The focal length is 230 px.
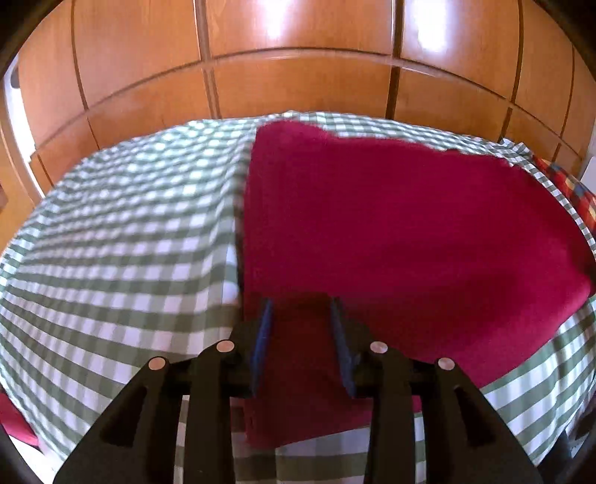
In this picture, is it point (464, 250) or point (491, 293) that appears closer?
point (491, 293)

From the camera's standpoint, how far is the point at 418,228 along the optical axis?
0.502 ft

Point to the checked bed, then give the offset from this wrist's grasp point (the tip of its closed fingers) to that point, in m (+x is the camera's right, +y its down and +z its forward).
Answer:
[123,231], offset (-0.192, -0.056, 0.069)

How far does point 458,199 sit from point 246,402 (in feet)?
0.727

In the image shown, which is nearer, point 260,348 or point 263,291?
point 260,348

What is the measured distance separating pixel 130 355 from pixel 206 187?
0.188 metres

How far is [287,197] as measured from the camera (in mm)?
166

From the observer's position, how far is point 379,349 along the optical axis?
7.5cm

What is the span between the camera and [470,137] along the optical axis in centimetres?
37.4

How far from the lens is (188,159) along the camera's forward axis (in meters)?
0.289

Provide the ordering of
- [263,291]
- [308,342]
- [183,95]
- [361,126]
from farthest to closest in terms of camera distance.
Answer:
[183,95] > [361,126] > [263,291] > [308,342]

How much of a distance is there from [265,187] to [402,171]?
0.121 metres

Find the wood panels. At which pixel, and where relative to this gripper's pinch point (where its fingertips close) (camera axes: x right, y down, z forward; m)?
(298,75), offset (0.002, -0.391, 0.235)

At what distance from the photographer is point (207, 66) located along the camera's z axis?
0.333 m

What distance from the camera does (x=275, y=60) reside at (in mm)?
340

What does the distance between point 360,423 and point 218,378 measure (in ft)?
0.249

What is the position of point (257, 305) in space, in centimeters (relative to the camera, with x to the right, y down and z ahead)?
(-2.3, 3.1, 12.7)

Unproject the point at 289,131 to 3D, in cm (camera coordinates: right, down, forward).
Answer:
(-0.7, -11.6, 20.2)

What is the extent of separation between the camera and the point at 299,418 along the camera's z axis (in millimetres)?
87
